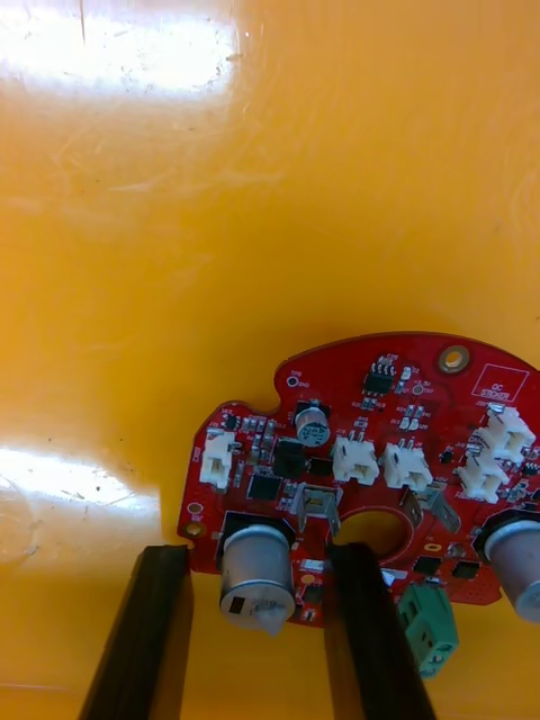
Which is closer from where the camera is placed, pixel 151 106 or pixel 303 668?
pixel 151 106

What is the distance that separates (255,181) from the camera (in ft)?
0.283

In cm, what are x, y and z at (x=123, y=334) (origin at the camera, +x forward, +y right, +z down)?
(9.4, -2.9, -0.3)

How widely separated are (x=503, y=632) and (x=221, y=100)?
0.158 metres

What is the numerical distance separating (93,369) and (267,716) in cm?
11.8

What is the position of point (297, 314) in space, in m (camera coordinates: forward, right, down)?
(0.095, 0.008, -0.007)

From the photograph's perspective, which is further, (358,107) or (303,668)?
(303,668)

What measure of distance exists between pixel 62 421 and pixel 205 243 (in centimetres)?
5.1

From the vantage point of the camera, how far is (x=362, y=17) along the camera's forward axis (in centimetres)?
7.9

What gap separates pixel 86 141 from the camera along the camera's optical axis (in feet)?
0.270

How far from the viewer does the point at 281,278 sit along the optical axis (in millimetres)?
92

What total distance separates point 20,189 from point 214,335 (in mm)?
47

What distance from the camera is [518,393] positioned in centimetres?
8.9

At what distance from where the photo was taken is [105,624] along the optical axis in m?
0.120

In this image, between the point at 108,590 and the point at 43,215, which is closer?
the point at 43,215

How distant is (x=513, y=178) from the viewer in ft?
0.291

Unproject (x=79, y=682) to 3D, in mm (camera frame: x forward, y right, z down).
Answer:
(125, -52, 96)

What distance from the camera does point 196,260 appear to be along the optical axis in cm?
9.0

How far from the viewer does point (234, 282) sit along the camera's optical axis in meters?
0.092

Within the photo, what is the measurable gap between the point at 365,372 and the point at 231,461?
34 millimetres
